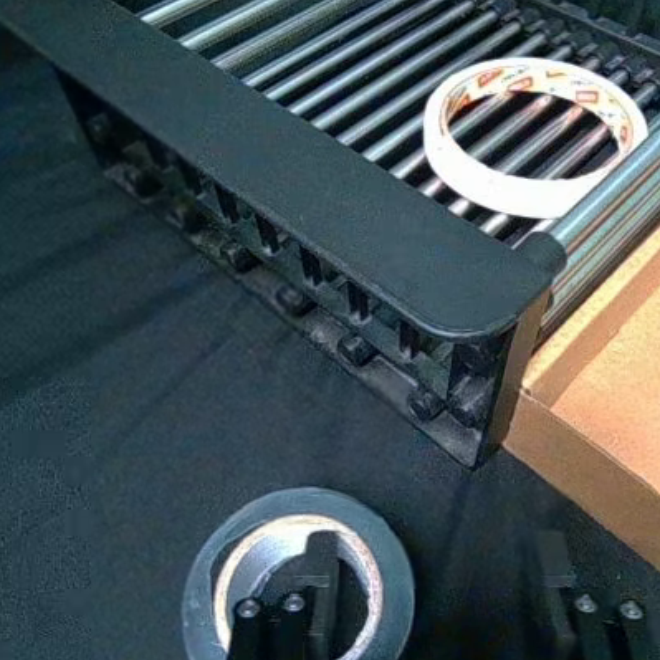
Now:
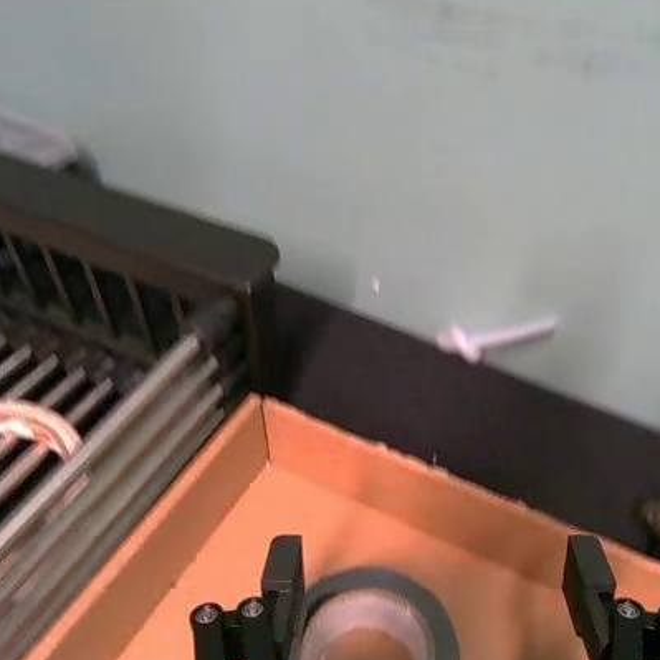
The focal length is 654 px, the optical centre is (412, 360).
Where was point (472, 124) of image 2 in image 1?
out of view
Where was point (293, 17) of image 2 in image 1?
out of view
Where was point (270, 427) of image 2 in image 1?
out of view
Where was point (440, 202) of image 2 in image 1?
out of view
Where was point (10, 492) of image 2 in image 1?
[553, 141]
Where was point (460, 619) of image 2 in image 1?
out of view
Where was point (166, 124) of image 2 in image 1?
out of view
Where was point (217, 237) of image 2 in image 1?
out of view
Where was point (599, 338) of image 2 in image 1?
out of view
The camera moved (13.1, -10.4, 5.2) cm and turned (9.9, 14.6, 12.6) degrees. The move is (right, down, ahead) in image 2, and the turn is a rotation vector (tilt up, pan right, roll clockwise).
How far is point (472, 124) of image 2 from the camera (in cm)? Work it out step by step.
In image 1: out of view, so can't triangulate
Depth ≈ 27.4 cm
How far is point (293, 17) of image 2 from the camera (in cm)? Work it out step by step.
In image 1: out of view, so can't triangulate
Depth ≈ 27.9 cm
